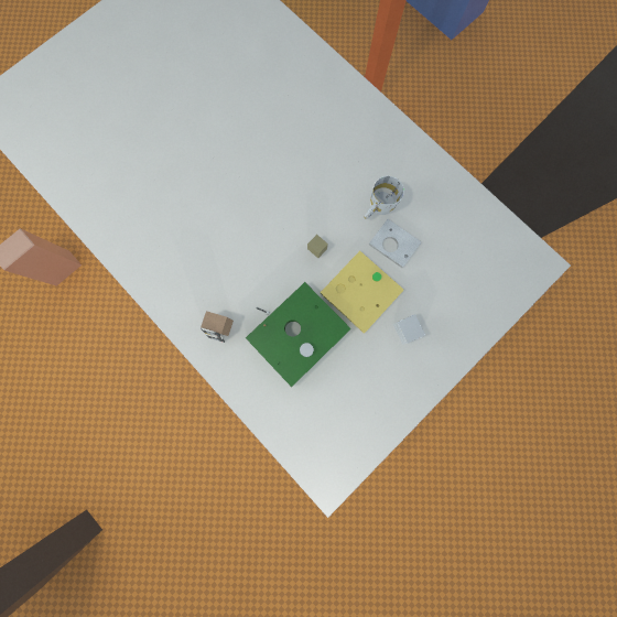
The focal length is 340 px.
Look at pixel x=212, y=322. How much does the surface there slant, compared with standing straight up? 90 degrees
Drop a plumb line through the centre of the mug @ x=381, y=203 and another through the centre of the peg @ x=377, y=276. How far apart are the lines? 21 cm
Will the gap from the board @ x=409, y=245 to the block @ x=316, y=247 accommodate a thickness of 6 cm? Yep
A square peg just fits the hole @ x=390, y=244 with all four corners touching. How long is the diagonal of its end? 4 cm
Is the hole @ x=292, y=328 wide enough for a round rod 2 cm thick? Yep
